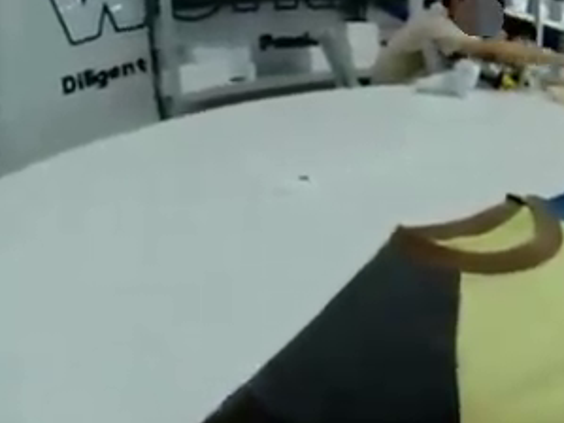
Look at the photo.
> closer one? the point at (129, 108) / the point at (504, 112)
The point at (504, 112).
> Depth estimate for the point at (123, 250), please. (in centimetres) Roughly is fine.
Approx. 29 cm.
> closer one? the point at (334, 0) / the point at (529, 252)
The point at (529, 252).
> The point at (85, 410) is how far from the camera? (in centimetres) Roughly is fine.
Approx. 15 cm.
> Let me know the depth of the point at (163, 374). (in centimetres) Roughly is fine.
Approx. 17 cm.
